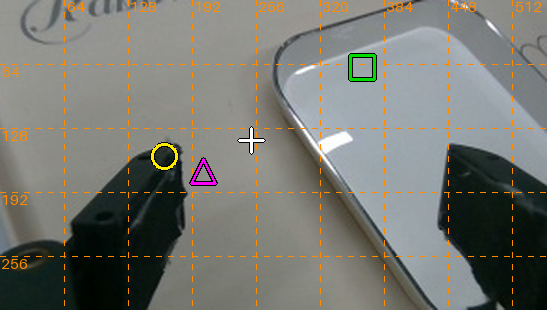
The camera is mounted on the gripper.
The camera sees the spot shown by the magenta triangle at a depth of 164 mm.
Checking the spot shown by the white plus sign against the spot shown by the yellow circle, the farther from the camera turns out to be the spot shown by the white plus sign.
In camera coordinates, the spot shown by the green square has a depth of 216 mm.
